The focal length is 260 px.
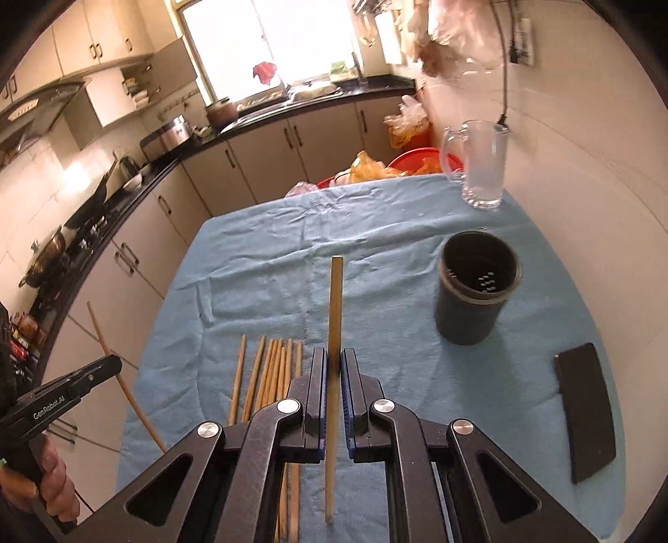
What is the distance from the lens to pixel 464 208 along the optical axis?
0.401 meters

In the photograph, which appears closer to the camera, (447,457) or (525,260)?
(447,457)

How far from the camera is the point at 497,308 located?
7.76 inches

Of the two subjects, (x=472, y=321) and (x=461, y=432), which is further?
(x=472, y=321)

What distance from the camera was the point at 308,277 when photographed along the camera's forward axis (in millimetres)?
375

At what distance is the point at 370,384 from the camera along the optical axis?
9.4 centimetres

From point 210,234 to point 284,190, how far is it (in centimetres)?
107.7

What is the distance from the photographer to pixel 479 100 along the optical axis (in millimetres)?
507

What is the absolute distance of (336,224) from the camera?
1.445ft

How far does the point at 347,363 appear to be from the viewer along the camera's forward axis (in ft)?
0.348

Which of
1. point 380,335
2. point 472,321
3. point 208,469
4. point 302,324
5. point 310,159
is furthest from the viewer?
point 310,159

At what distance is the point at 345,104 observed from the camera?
1078 millimetres

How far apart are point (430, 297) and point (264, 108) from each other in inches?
69.82

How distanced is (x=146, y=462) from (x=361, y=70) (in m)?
2.024

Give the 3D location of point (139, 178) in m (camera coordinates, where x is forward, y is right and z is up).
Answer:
(1.089, -1.104, 0.641)

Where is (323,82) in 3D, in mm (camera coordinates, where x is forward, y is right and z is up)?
(1177, -32, 1241)

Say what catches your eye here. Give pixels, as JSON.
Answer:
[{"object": "dark grey cylindrical holder", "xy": [476, 284]}, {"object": "clear glass mug", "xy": [479, 167]}, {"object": "flat black phone", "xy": [586, 409]}]

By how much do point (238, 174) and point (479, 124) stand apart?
1.400m
